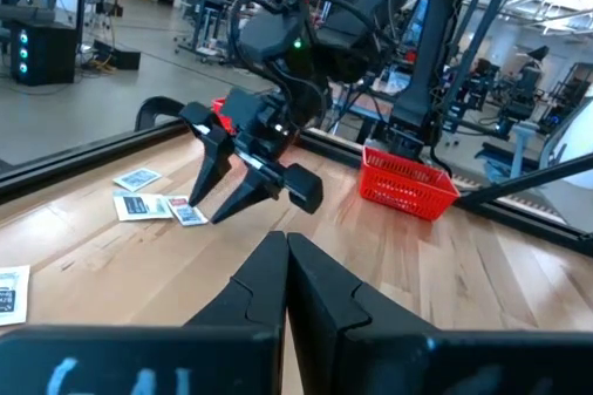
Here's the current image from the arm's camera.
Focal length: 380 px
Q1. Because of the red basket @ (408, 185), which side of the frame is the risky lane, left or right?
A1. right

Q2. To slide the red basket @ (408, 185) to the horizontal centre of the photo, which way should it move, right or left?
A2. left

